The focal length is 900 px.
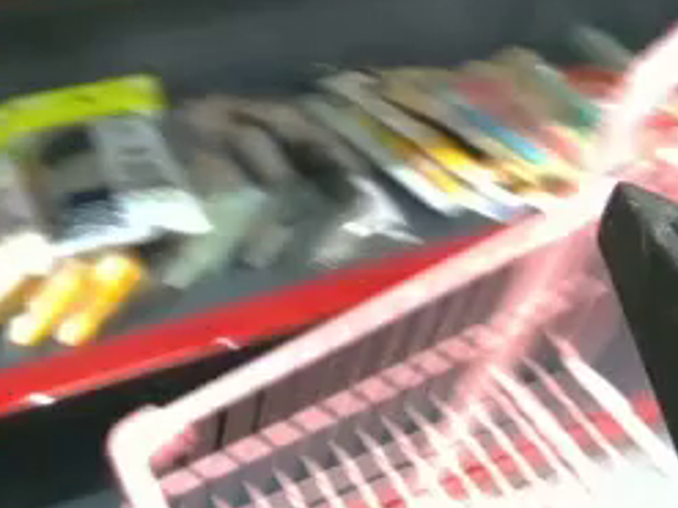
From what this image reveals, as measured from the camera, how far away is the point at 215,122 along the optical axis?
1013 mm

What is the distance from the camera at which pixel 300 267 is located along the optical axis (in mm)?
922

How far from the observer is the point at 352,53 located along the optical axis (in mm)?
1142

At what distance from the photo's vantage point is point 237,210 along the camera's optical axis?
889 mm

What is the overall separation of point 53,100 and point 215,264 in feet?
0.859

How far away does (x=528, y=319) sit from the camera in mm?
754

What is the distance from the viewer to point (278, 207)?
915 millimetres

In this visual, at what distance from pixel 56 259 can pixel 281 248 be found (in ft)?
0.754

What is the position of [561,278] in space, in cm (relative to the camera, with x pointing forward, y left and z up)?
(73.7, -16.5, -1.9)

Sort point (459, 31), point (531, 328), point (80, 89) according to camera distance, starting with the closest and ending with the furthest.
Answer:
1. point (531, 328)
2. point (80, 89)
3. point (459, 31)

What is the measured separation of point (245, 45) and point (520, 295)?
500 millimetres

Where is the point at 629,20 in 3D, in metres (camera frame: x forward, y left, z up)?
(1.323, -0.388, 0.320)

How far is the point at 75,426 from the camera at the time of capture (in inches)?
47.97

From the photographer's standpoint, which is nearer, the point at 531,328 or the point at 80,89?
the point at 531,328

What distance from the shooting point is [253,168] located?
0.950 metres

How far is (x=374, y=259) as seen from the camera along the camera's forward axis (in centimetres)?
94.4

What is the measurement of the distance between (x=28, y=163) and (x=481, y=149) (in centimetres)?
50.2

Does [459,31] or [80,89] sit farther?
[459,31]

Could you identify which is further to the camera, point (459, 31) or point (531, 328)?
point (459, 31)

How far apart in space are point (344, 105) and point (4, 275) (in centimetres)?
46.8

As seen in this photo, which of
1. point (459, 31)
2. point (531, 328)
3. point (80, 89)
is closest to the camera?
point (531, 328)

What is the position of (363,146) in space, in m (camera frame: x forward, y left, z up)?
(1.039, -0.022, 0.120)

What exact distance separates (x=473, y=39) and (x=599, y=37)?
178 millimetres
